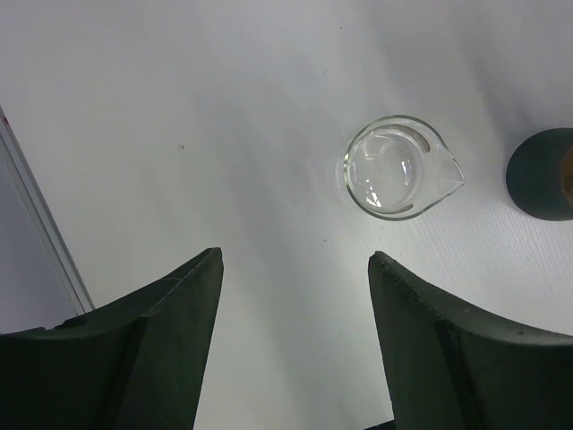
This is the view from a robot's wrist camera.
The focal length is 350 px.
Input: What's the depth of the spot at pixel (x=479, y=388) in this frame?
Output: about 60 millimetres
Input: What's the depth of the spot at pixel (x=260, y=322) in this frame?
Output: about 402 millimetres
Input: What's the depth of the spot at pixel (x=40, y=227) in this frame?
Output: about 458 millimetres
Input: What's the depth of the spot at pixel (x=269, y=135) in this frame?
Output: about 381 millimetres
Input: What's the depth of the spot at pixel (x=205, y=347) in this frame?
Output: about 127 millimetres
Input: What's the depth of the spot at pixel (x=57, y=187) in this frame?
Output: about 421 millimetres
